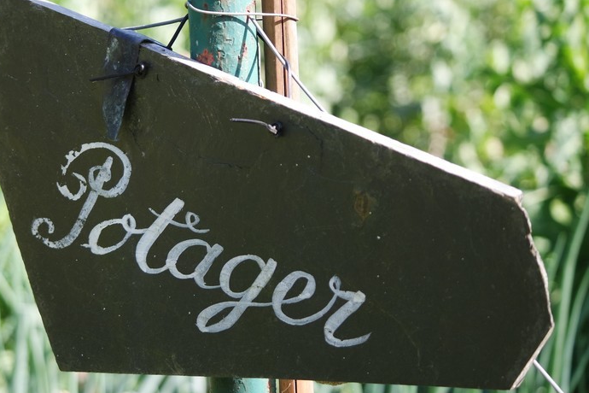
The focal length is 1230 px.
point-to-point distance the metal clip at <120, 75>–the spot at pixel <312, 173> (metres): 0.120
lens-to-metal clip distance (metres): 0.676
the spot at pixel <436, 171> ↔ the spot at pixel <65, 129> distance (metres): 0.216
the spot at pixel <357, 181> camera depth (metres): 0.642
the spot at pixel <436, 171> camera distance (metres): 0.624
